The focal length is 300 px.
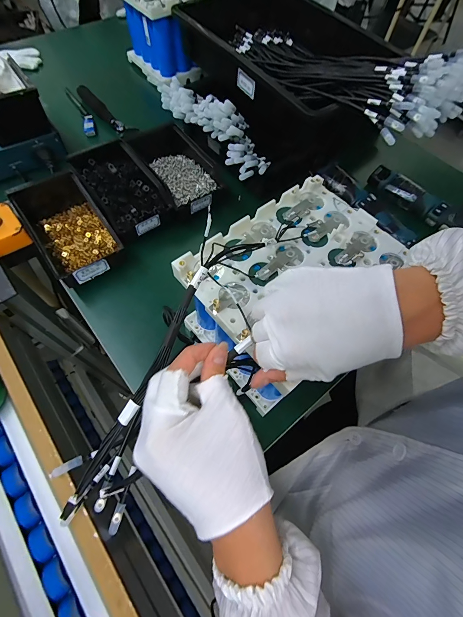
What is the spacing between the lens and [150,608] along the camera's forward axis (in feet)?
1.004

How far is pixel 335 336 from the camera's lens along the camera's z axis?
204mm

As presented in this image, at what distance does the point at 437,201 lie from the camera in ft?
1.797

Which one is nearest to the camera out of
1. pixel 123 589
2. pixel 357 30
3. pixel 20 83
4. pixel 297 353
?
pixel 297 353

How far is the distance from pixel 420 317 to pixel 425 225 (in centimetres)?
46.0

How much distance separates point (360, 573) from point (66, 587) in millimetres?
289

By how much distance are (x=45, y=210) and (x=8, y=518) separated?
17.30 inches

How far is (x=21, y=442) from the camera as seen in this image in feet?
1.167

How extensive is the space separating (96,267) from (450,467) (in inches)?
19.12

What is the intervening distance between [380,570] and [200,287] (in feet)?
0.975

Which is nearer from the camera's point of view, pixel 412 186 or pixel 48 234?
pixel 48 234

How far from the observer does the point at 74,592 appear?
29.8 cm

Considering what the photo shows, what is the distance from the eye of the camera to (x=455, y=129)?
2.016 m

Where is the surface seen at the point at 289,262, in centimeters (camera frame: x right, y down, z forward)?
(6.5, -5.2, 33.4)

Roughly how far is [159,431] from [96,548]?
214 millimetres

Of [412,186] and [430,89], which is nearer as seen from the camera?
[430,89]

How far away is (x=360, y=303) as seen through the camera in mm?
206

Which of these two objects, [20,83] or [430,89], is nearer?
[430,89]

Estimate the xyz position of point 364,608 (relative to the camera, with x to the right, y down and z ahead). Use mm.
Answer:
(110, 249, 245)

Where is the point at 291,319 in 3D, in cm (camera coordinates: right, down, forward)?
(4.2, 0.8, 21.1)

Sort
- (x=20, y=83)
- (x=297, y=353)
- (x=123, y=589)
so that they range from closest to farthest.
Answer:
(x=297, y=353) < (x=123, y=589) < (x=20, y=83)

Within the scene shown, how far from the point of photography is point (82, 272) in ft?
1.439

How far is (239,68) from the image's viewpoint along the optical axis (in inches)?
20.81
